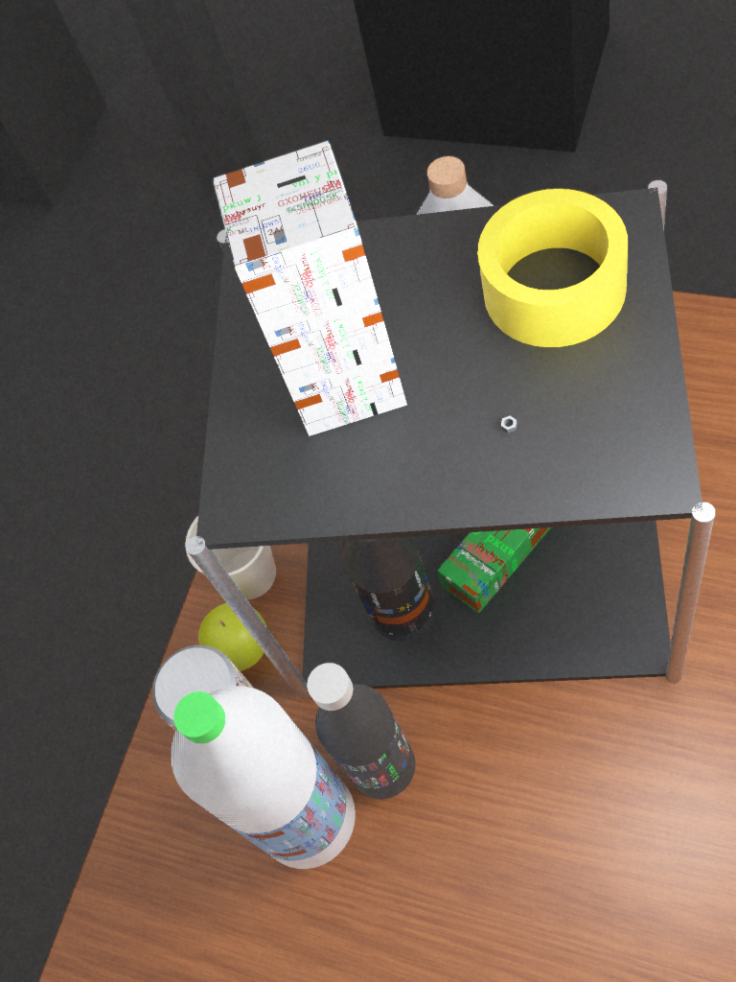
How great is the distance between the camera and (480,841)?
3.109ft

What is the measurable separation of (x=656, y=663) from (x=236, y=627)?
1.238 ft

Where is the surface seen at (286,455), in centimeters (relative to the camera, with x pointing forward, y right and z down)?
(78.0, -5.7, -2.4)

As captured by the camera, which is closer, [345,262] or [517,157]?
[345,262]

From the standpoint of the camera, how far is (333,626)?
3.464ft

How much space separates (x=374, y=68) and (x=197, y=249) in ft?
1.62

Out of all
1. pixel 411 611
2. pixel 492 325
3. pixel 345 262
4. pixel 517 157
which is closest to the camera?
pixel 345 262

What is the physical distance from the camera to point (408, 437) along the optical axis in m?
0.77

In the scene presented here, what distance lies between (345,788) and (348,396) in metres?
0.38

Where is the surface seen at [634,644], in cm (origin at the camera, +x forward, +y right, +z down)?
(99.5, 23.8, 13.7)

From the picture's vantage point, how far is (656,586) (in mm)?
1017

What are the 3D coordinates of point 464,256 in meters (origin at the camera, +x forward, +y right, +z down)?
(0.834, 0.072, -0.175)

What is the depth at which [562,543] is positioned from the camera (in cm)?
105.4

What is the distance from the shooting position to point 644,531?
1.04m

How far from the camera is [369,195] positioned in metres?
2.24

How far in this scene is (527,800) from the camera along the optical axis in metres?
0.96

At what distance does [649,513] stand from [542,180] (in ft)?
5.24

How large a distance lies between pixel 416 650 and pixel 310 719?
11.6 cm

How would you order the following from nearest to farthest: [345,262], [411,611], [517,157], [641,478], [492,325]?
[345,262], [641,478], [492,325], [411,611], [517,157]

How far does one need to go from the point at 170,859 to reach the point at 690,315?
73.8 cm

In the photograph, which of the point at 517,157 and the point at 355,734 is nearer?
the point at 355,734

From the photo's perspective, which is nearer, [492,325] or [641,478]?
[641,478]

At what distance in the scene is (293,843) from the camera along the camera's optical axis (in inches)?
34.47
